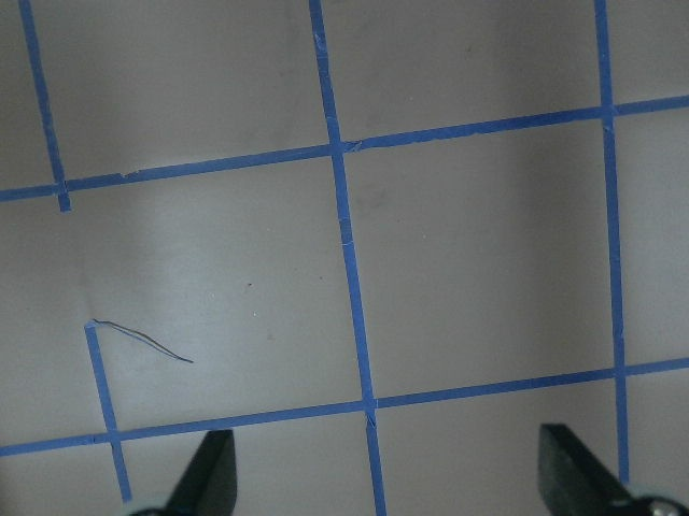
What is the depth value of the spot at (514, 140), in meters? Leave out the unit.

0.439

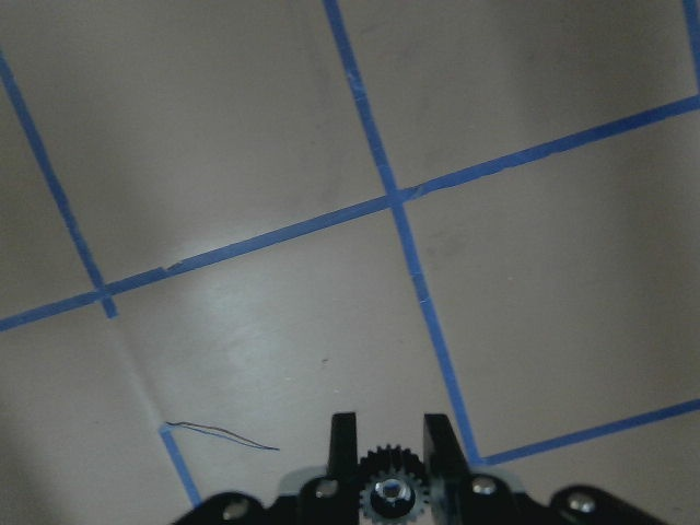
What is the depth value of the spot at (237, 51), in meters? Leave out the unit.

0.366

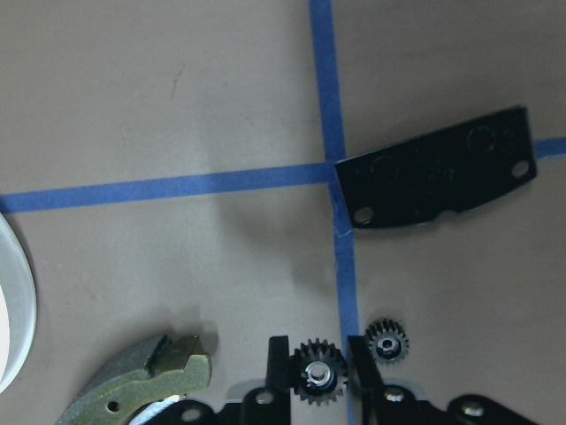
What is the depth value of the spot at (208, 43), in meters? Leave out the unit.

0.187

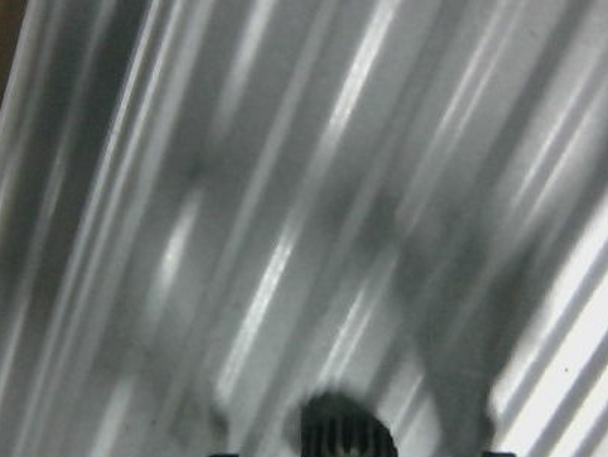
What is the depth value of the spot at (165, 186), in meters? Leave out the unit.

0.135

